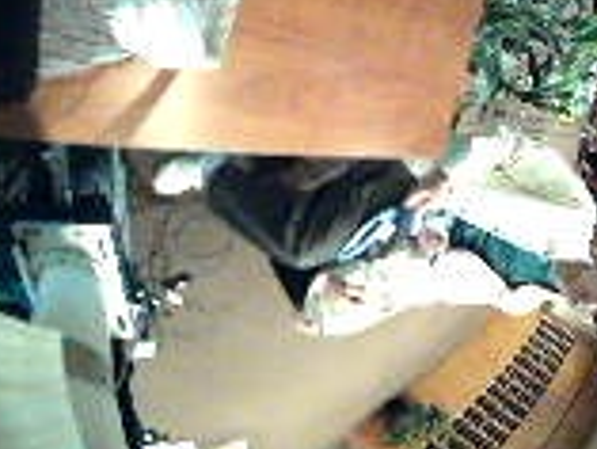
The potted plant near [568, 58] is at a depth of forty-five centimetres.
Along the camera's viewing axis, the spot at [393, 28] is twenty-seven centimetres out.
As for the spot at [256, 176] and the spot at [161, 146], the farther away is the spot at [256, 176].
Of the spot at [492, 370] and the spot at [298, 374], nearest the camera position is the spot at [298, 374].
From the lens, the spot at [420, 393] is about four hundred two centimetres away.
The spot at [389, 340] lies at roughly two hundred seventy centimetres from the camera.
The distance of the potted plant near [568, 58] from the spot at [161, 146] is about ninety-three centimetres.
